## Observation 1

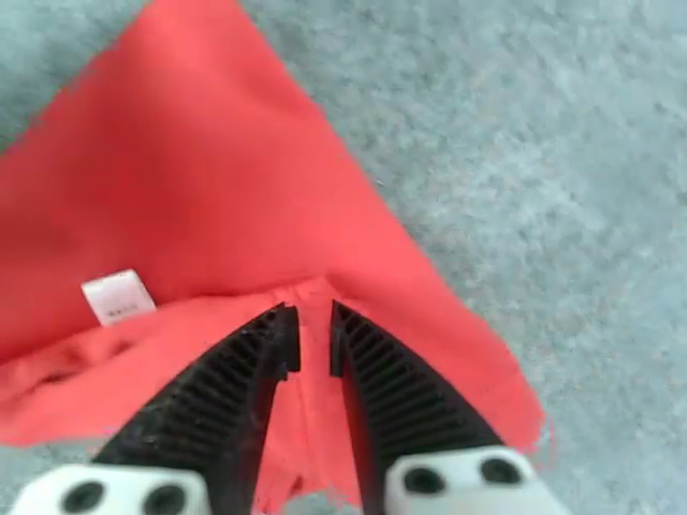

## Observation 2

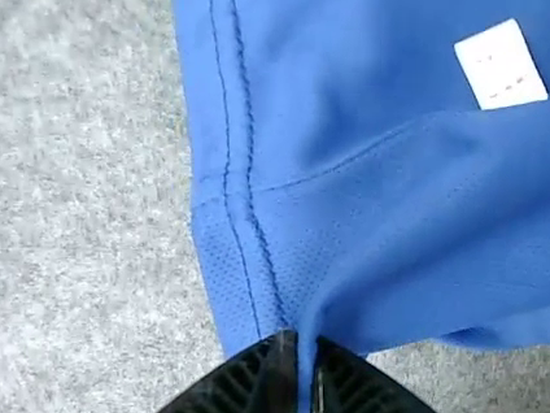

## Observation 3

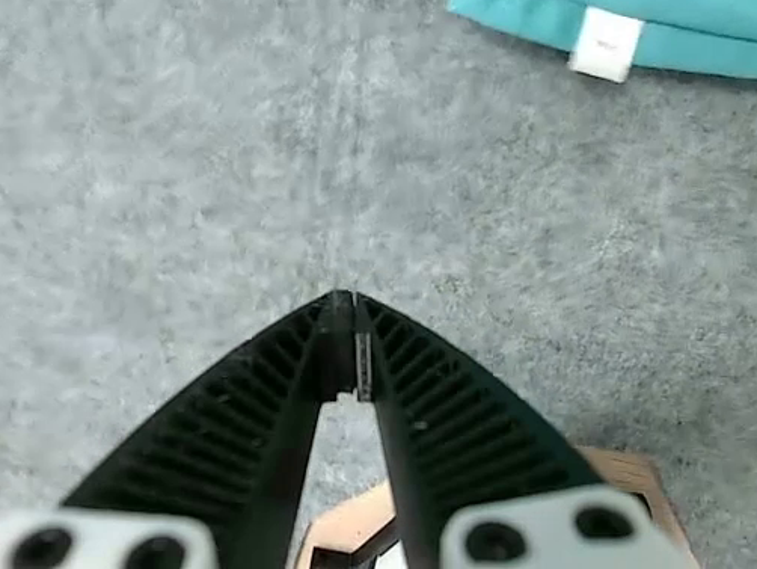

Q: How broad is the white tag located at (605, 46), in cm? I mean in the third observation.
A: ~1.5cm
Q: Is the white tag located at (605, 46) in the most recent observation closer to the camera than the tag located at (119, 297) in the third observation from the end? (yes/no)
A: no
